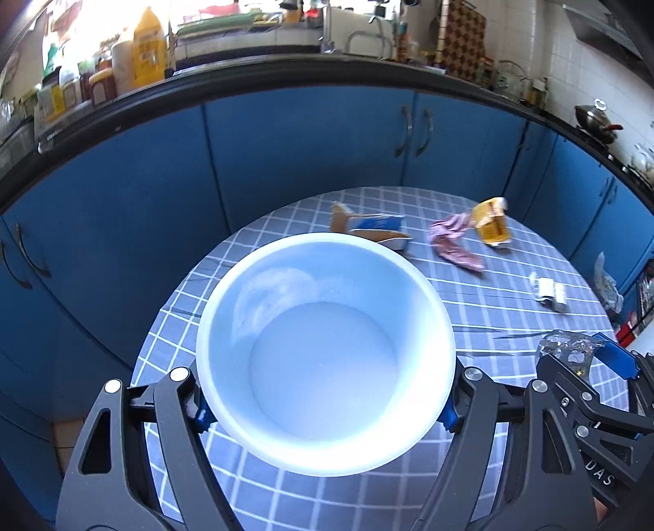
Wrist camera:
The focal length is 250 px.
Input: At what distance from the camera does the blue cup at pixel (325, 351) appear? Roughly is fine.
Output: Maybe 0.11 m.
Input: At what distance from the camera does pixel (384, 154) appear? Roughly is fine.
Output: Maybe 0.45 m.
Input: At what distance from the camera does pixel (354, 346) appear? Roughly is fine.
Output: Maybe 0.11 m.
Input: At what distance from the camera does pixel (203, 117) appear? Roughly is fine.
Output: Maybe 0.26 m.
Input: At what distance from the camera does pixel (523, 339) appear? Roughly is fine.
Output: Maybe 0.19 m.
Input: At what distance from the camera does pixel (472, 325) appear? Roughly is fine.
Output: Maybe 0.20 m.
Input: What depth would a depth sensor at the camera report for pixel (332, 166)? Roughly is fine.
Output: Maybe 0.41 m.
